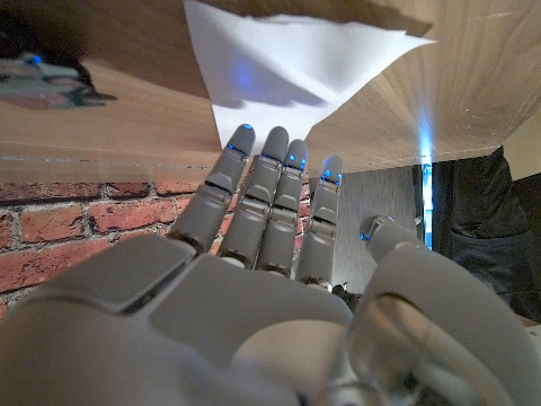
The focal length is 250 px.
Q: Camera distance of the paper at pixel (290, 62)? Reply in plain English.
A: Its depth is about 0.124 m.
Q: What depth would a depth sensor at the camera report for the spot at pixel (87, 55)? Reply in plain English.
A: I'd say 0.117 m.
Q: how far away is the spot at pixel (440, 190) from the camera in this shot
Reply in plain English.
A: 1.646 m, roughly.
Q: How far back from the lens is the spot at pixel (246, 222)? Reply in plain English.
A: Approximately 0.115 m.
